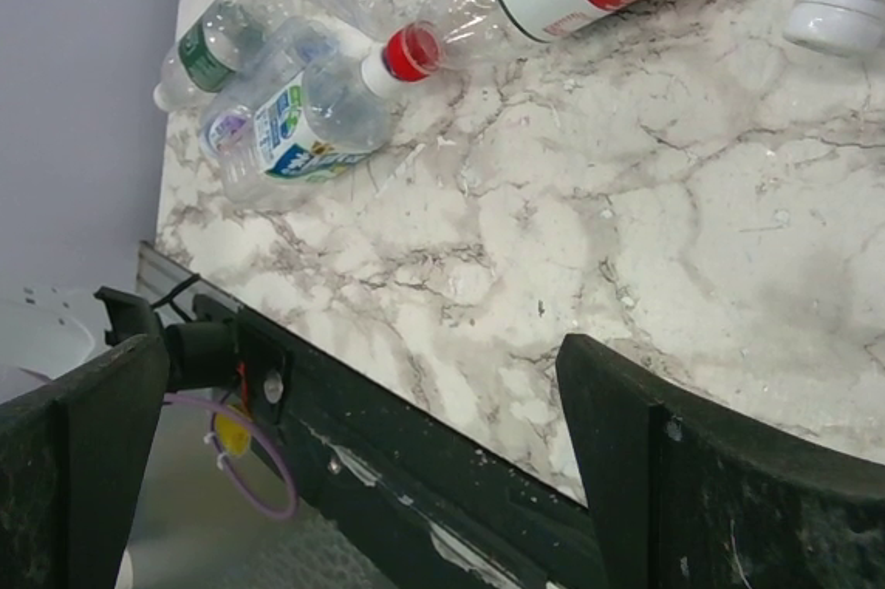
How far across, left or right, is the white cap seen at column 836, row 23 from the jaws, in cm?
15.8 to the right

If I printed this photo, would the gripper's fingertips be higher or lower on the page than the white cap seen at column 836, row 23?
lower

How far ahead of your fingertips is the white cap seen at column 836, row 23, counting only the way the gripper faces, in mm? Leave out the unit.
120

